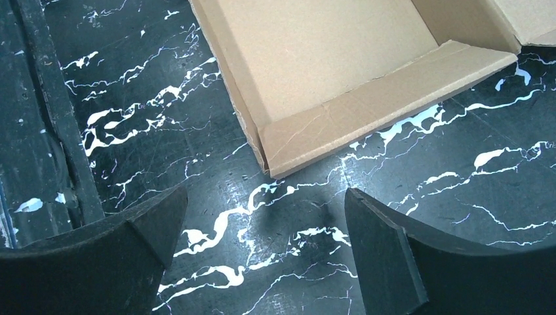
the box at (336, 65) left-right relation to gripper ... right
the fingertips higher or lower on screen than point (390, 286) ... higher
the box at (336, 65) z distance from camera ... 25.8 cm
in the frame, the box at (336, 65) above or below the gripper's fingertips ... above
